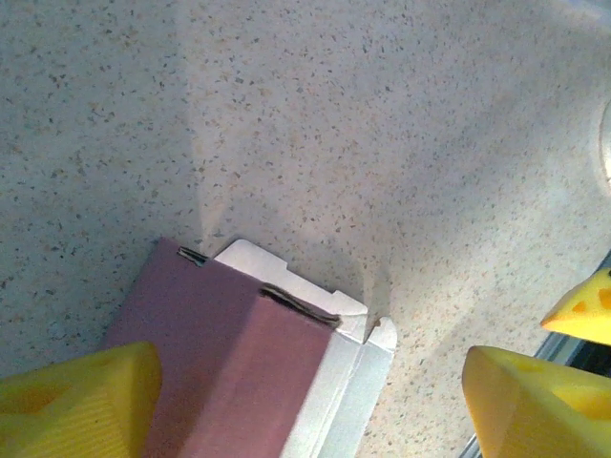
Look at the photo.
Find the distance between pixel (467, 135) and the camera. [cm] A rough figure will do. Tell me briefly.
31 cm, roughly.
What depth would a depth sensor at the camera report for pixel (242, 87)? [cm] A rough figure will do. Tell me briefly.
It's roughly 22 cm from the lens.
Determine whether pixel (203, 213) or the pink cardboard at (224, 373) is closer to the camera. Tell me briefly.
Going with the pink cardboard at (224, 373).
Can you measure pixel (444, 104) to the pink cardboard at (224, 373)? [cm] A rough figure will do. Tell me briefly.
I get 28 cm.
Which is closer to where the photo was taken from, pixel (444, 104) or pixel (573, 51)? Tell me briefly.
Pixel (444, 104), by the look of it.
